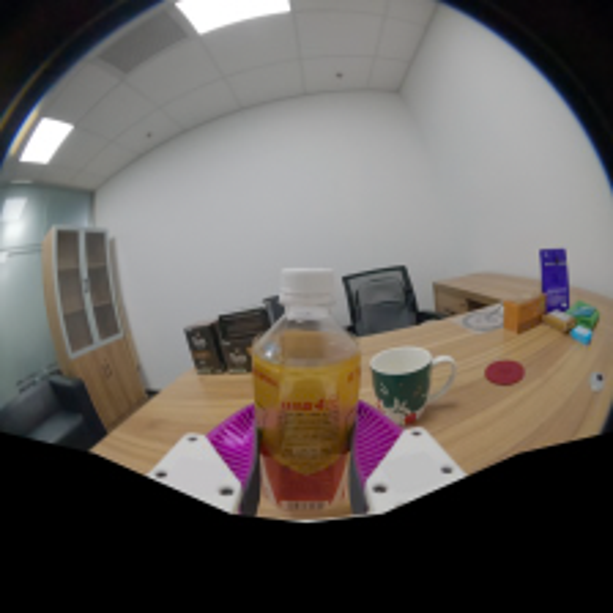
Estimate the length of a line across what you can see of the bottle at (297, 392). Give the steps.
Real size ~ 4.5 cm
Edge pixels: (255, 392), (357, 392)
Apparent size = 357 - 255 = 102 px
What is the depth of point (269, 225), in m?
1.688
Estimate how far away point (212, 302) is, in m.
1.805
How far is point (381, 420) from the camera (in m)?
0.106
